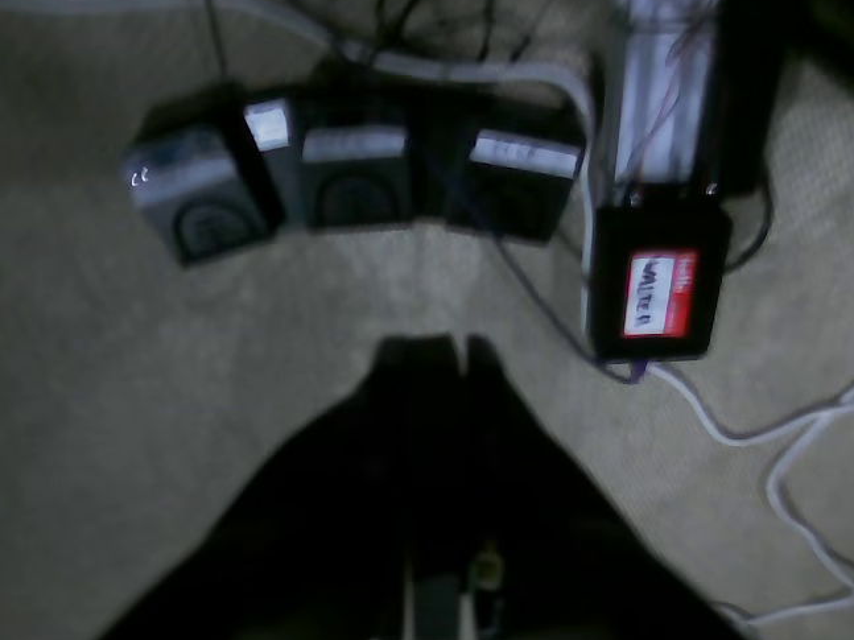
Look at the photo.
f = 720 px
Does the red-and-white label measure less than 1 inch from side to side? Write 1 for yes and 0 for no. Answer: 0
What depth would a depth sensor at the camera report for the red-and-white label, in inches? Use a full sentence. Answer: The image puts the red-and-white label at a depth of 22.0 inches.
